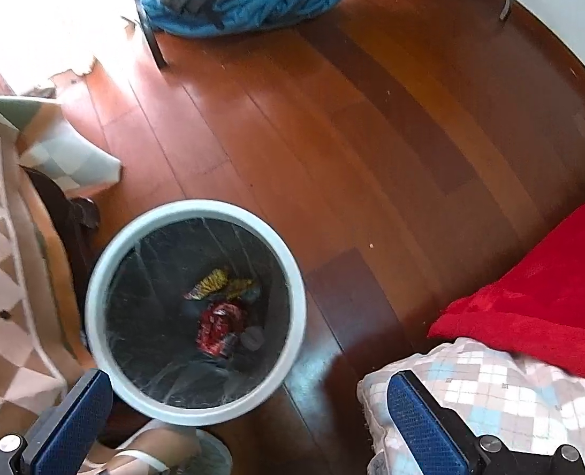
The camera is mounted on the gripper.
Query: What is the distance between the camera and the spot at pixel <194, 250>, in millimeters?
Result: 446
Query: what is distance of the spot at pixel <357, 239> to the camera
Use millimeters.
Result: 634
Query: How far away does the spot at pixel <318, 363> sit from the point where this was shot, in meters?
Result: 0.562
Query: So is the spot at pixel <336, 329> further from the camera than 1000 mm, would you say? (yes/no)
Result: no
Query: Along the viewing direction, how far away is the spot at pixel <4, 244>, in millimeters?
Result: 275
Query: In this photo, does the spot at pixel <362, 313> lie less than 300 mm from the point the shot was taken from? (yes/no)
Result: no
